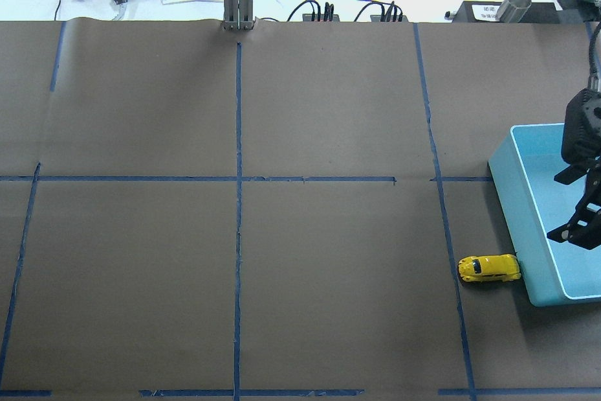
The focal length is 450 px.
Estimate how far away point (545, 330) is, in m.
0.798
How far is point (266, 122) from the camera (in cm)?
94.6
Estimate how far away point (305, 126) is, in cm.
94.1
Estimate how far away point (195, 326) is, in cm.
79.6
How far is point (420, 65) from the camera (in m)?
1.001
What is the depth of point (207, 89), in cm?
97.6
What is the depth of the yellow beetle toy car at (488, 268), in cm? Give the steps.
Real size ≈ 10.5 cm
Endpoints: (458, 269), (519, 266)
Size in the image = sqrt((519 - 458)^2 + (269 - 266)^2) = 61 px
Distance from the camera = focal length * real size / size in the image = 450 * 10.5 / 61 = 77.5 cm
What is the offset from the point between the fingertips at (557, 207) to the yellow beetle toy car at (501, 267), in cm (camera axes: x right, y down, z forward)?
2.3, 9.5, 18.1
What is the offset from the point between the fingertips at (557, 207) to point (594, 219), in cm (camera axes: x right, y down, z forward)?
-2.6, 2.0, -9.9
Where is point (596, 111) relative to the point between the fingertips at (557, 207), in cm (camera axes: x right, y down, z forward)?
-6.5, -9.0, -15.3
